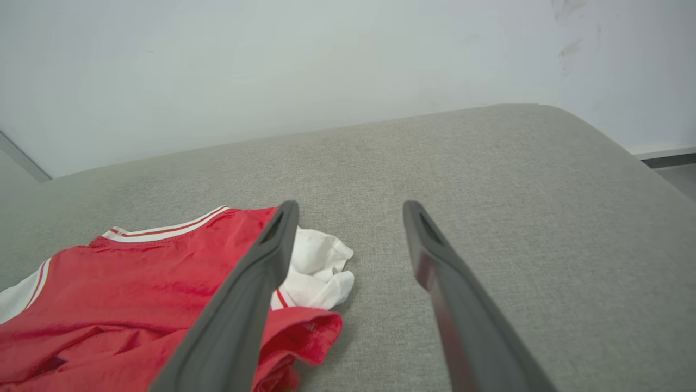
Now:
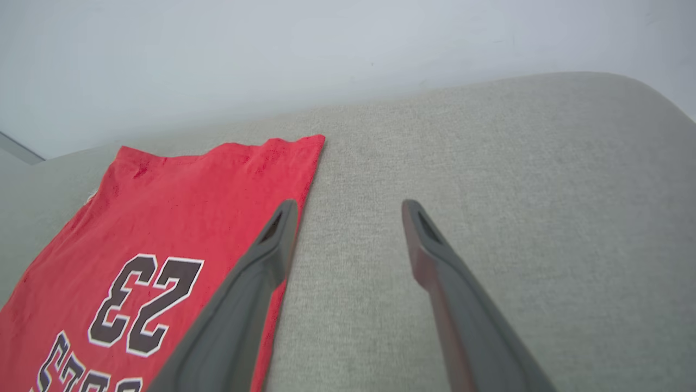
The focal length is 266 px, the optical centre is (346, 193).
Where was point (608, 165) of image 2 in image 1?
[531, 147]
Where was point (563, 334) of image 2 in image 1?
[505, 236]
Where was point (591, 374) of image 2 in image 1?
[527, 257]
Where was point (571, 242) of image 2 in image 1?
[507, 187]
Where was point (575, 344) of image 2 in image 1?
[514, 241]
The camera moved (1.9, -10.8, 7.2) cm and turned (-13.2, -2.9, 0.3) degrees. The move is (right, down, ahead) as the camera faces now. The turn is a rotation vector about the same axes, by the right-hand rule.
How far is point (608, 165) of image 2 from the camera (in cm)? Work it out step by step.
In image 1: (531, 147)
Lens distortion: too large to triangulate
Depth by eye ≈ 22.6 cm
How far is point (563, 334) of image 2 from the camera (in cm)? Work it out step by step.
In image 1: (505, 236)
Lens distortion: too large to triangulate
Depth by eye ≈ 16.4 cm
